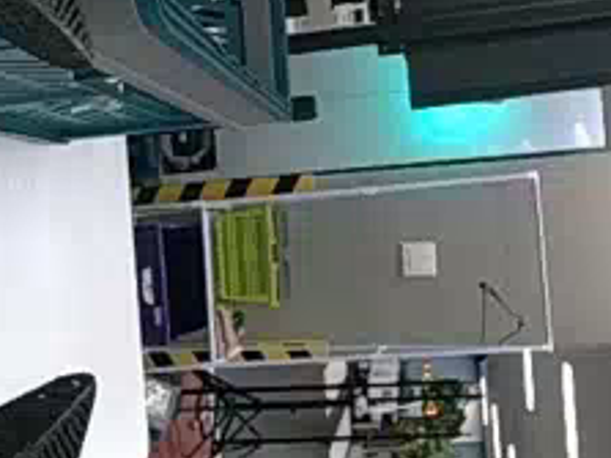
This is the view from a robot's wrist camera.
(1) Is point (590, 308) out past 1.1 m from the camera?
Solution: yes
(2) Give me the depth of point (519, 327). Measure in meters. A rough figure will do.
Solution: Estimated at 2.0 m.
(3) At what distance from the camera does point (532, 311) appear, in meters? A rough figure will do.
Solution: I'd estimate 2.1 m.
(4) Looking at this photo, what's the depth of point (283, 168), in meters? A rough figure will do.
Solution: It's about 2.3 m away.
(5) How much distance separates the camera from point (376, 256), in meters? A rough figure will do.
Solution: 2.2 m or so.
